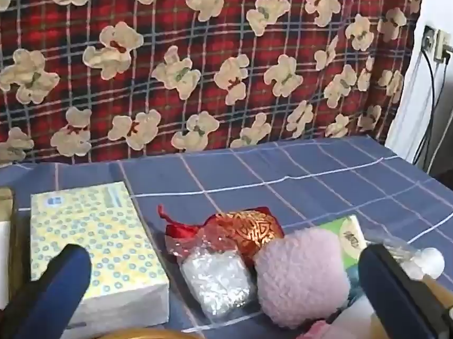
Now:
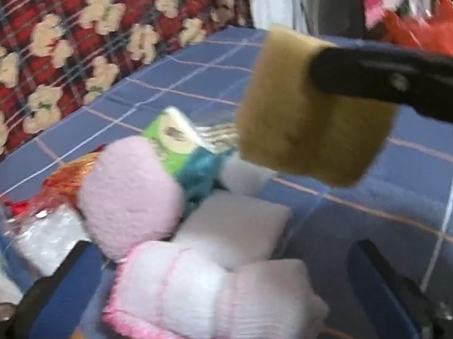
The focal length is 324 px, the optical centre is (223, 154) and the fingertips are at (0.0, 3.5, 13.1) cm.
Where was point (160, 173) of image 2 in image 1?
[342, 270]
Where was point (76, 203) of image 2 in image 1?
[251, 256]
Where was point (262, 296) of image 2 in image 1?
out of view
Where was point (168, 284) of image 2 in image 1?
out of view
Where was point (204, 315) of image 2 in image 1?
out of view
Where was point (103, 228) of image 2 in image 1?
[278, 292]
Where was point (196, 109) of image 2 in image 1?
[338, 209]
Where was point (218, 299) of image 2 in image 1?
out of view
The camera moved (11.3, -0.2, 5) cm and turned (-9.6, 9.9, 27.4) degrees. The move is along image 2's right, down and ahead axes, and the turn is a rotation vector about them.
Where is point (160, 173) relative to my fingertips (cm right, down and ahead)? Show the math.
Match in image 1: (342, 270)
Lens distortion: too large to triangulate
Depth by eye: about 20.3 cm
Right of the camera = (x - centre x) * depth / focal length = (160 - 223) * 20.3 / 324 = -3.9 cm
Down from the camera = (y - centre y) * depth / focal length = (173 - 154) * 20.3 / 324 = 1.2 cm
Offset = (right, down, depth) - fingertips = (-3.9, 1.2, 20.3) - (0.0, 3.5, 13.1) = (-3.9, -2.3, 7.2) cm
Between the fingers? no
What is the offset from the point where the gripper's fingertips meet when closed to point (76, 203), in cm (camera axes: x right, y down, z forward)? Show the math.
Match in image 1: (251, 256)
Lens distortion: too large to triangulate
Depth by eye: about 23.2 cm
Right of the camera: about -11.4 cm
Down from the camera: about 3.8 cm
Offset = (right, down, depth) - fingertips = (-11.4, 3.8, 23.2) - (0.0, 3.5, 13.1) = (-11.4, 0.3, 10.1) cm
Between the fingers? no
